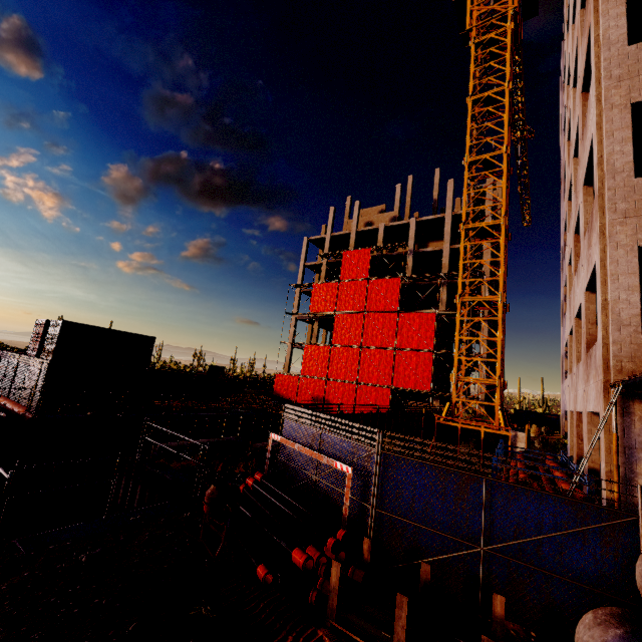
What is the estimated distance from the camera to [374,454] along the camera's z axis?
22.4 ft

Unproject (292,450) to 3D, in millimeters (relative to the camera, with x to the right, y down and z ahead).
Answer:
(-818, 3715, 9180)

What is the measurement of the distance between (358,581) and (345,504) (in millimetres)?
1391

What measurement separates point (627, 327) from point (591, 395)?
2789 millimetres

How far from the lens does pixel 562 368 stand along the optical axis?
23.0 meters

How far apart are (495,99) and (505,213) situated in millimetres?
9698

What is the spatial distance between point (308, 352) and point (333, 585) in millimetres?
34942

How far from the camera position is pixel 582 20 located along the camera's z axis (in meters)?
13.0

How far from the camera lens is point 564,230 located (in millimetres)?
21922

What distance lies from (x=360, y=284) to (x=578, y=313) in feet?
83.4

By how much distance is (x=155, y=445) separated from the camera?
11711 mm

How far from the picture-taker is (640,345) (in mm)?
7289

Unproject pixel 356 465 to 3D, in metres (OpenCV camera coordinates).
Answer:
(0.80, 3.24, 7.17)

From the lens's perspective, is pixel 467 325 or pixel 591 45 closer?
pixel 591 45

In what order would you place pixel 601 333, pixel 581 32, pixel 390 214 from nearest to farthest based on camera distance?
pixel 601 333 → pixel 581 32 → pixel 390 214

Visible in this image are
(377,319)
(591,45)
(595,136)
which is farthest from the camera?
(377,319)

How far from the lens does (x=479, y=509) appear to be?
18.3 ft

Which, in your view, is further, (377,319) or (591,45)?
(377,319)

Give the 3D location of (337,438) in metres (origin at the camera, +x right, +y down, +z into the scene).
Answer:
(0.41, 2.89, 7.88)

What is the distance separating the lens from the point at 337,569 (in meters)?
4.94

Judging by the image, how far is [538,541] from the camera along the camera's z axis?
16.6 feet

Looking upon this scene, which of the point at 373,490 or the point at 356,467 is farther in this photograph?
the point at 356,467

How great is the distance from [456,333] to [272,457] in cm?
1362
